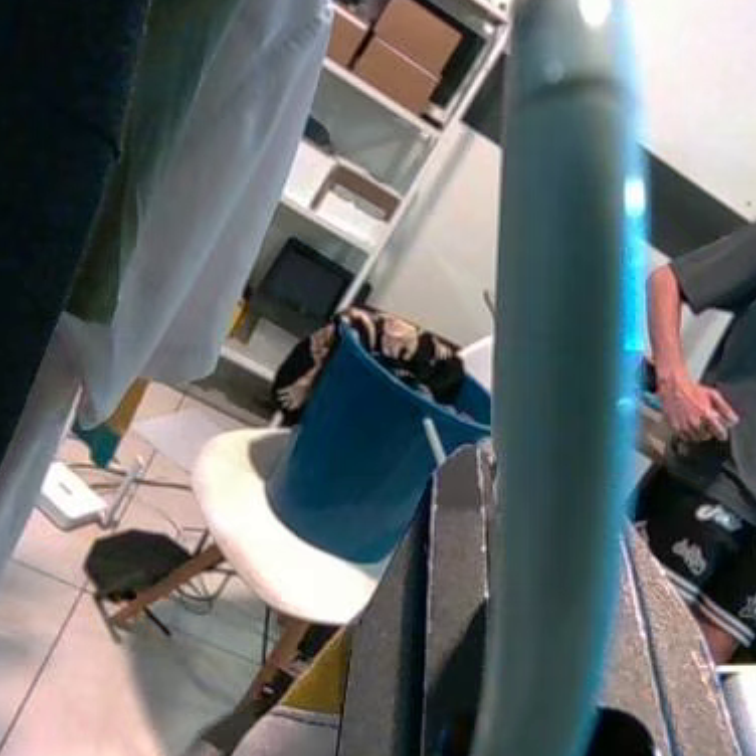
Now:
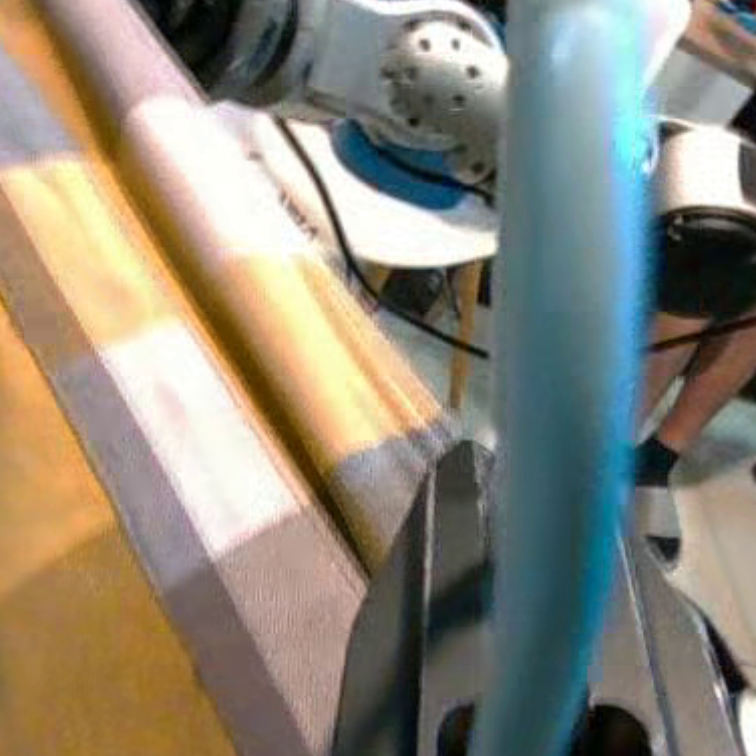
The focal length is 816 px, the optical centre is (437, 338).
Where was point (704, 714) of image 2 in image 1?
on the gripper
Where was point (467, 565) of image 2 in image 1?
on the gripper
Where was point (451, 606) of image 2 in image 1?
on the gripper
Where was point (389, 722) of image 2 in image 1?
on the gripper
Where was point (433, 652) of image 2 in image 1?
on the gripper
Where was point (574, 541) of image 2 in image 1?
on the gripper
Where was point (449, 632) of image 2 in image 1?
on the gripper
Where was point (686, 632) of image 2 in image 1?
on the gripper
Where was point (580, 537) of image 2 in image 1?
on the gripper
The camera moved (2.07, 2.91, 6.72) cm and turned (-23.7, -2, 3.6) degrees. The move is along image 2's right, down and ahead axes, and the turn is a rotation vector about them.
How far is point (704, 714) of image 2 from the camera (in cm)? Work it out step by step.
Match in image 1: it moves with the camera, so can't triangulate
Estimated depth ≈ 6.5 cm
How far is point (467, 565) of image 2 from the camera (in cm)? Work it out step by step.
Match in image 1: it moves with the camera, so can't triangulate
Estimated depth ≈ 7.8 cm
